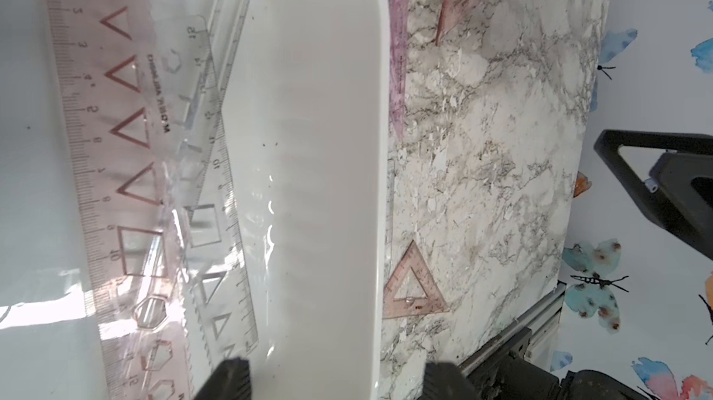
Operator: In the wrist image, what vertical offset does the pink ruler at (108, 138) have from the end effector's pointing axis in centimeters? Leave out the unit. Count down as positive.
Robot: -3.0
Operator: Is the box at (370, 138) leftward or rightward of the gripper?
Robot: right
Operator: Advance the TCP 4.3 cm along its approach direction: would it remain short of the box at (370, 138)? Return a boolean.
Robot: True
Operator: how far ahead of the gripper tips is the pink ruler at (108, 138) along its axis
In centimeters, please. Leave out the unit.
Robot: 6.7
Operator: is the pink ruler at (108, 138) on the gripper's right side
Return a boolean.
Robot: False
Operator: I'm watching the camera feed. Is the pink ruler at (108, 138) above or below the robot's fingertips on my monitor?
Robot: Above
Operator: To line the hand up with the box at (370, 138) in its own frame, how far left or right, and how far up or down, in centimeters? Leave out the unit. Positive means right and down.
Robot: [1.5, -2.0]
